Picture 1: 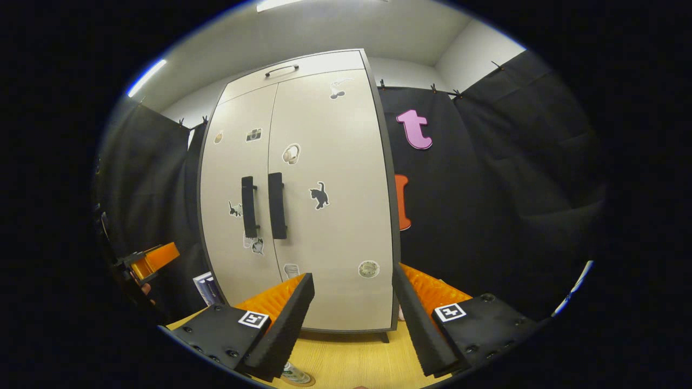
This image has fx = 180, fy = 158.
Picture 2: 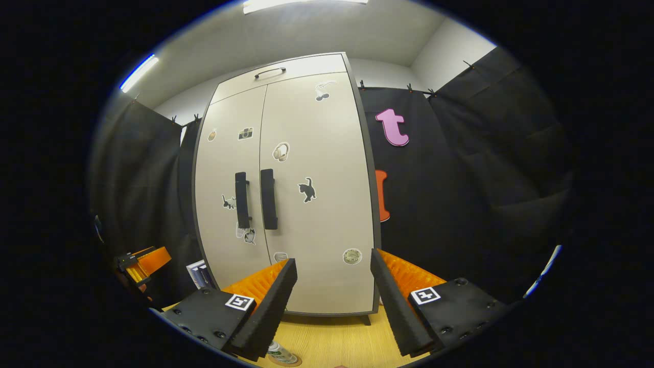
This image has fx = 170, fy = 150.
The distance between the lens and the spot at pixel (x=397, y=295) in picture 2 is 7.0 centimetres.
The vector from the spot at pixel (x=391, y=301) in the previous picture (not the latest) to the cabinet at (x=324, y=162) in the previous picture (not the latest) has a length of 39.7 centimetres.
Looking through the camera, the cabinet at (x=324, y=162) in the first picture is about 35.1 centimetres away.
